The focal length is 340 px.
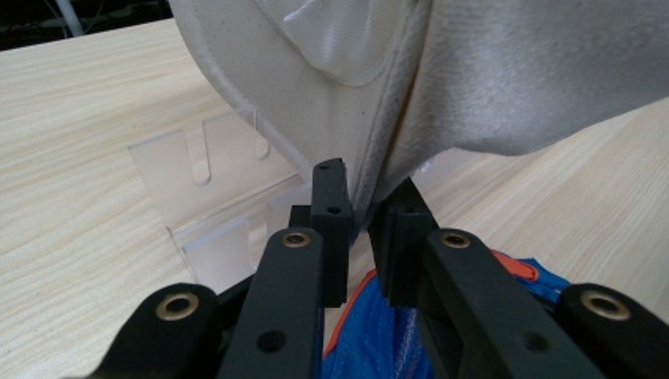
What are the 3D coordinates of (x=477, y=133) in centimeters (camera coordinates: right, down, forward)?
(3.2, -1.2, 7.6)

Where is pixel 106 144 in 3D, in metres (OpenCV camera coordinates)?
(-0.166, -0.033, 0.247)

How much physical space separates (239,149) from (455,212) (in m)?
0.15

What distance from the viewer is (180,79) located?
30.8 centimetres

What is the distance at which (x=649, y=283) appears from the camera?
209 millimetres

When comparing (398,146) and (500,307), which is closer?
(500,307)

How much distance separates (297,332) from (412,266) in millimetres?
41

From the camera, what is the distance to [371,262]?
20.1 centimetres

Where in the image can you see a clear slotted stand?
(209,206)

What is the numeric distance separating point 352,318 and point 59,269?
16.3 cm

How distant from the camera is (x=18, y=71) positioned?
0.29 metres

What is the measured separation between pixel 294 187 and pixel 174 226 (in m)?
0.08

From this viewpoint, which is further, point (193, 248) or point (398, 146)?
point (193, 248)

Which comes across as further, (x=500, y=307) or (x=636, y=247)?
(x=636, y=247)

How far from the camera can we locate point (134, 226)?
0.20 meters

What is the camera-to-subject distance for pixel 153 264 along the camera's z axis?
189mm

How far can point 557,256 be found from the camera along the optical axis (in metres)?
0.22

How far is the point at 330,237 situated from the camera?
0.269 feet
